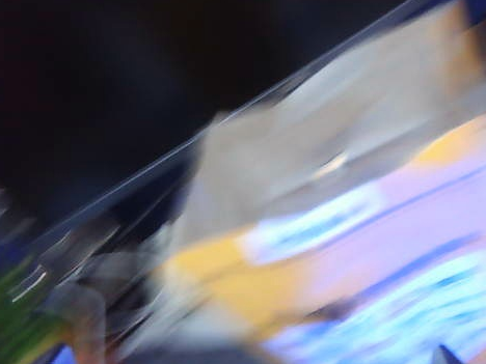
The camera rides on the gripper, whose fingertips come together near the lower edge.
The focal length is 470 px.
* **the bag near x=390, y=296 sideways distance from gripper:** 2.2 inches to the right
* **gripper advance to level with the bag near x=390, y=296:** 4.2 inches
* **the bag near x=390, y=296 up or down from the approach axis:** down
